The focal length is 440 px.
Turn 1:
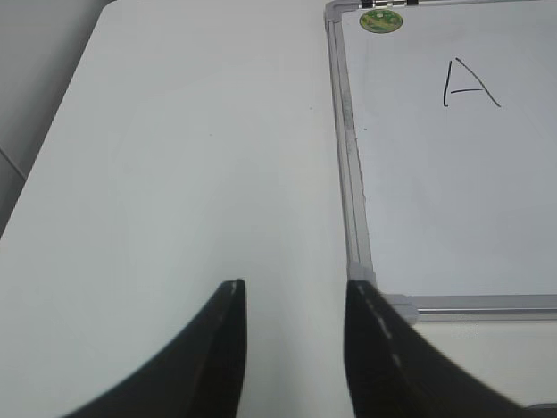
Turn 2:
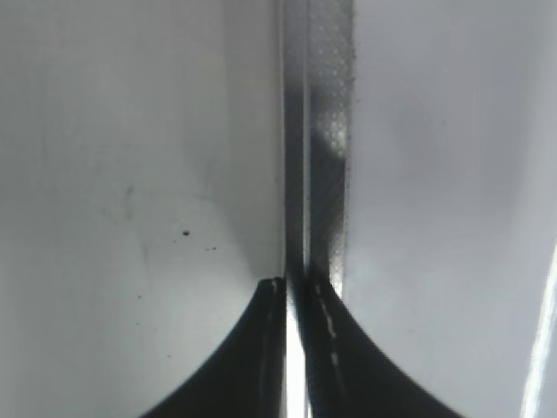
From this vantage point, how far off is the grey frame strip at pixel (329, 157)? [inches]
Roughly 4.4 inches from the viewpoint.

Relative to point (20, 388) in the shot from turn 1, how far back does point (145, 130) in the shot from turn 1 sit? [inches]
Estimated 6.0 inches.

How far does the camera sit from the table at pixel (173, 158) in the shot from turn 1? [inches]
Maybe 18.2 inches.

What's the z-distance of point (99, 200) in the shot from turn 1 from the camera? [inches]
17.1 inches.

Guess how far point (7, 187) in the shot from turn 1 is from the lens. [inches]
Approximately 18.6 inches.

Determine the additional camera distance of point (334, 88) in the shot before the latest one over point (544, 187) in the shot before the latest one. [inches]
It's 3.9 inches deeper.

